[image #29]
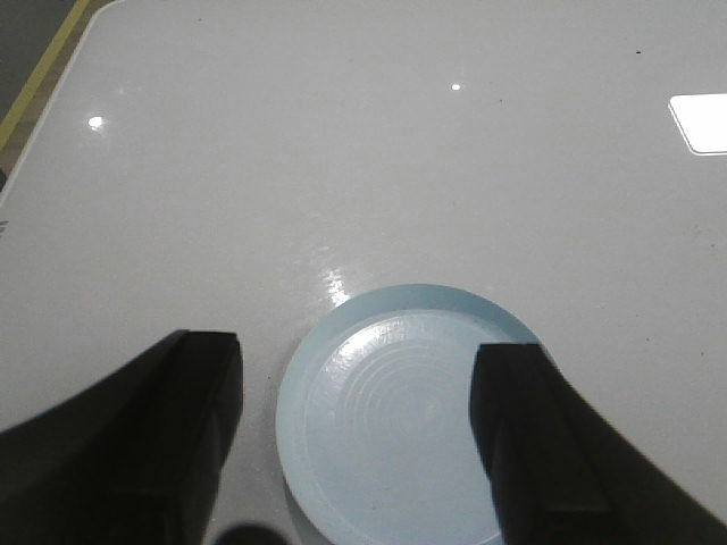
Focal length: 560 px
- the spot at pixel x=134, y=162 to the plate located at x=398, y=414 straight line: 35.0 cm
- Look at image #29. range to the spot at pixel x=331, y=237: 46.1 cm
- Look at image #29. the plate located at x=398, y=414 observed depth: 36.5 cm
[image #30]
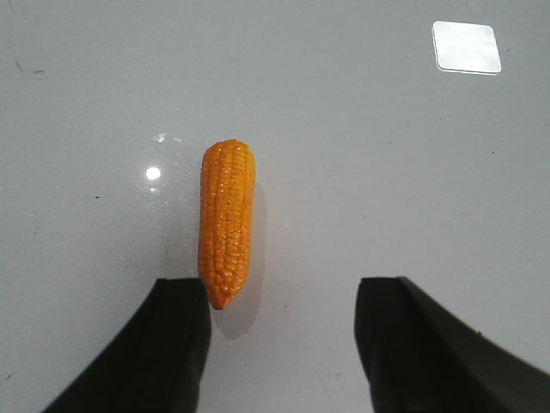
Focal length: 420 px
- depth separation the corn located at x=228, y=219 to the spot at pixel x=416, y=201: 6.3 cm
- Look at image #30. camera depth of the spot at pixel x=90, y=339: 31.3 cm
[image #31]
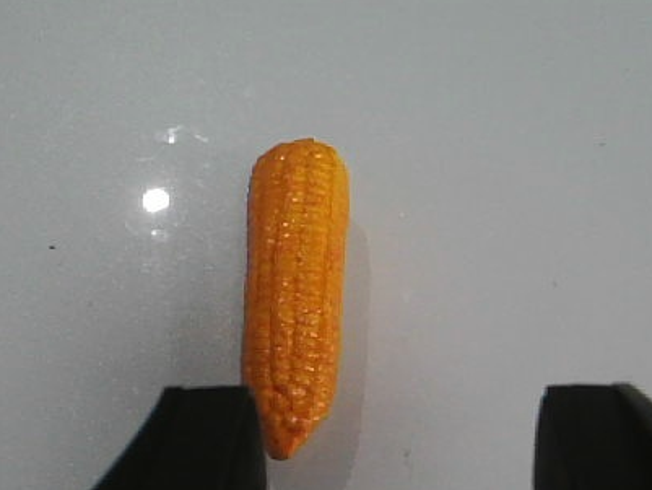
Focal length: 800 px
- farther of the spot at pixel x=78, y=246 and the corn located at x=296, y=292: the spot at pixel x=78, y=246
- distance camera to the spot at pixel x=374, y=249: 37.7 cm
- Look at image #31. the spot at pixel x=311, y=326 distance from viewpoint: 31.8 cm
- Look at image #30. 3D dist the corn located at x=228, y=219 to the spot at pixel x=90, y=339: 13.2 cm
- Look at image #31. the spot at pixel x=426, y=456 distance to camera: 33.3 cm
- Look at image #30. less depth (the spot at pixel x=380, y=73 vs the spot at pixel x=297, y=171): the spot at pixel x=297, y=171
